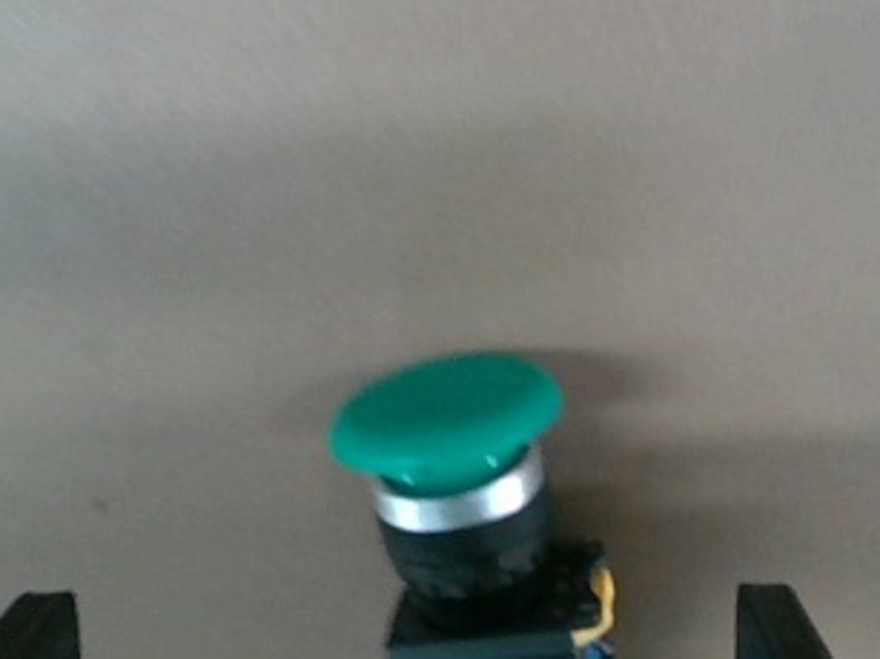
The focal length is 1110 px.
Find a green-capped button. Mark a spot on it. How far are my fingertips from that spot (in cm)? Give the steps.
Where the fingertips would meet: at (415, 613), depth ≈ 16.4 cm
Green-capped button: at (440, 425), depth ≈ 18.3 cm
Ahead = object depth − fingertip depth = 18.3 − 16.4 = 1.9 cm
Right of the fingertips ≈ 0.3 cm
Down from the fingertips ≈ -2.4 cm
Straight-line distance = √(ahead² + right² + down²) = √(1.9² + 0.3² + (-2.4)²) = 3.1 cm
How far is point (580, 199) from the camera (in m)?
0.195
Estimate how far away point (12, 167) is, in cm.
21.0
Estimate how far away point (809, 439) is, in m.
0.196
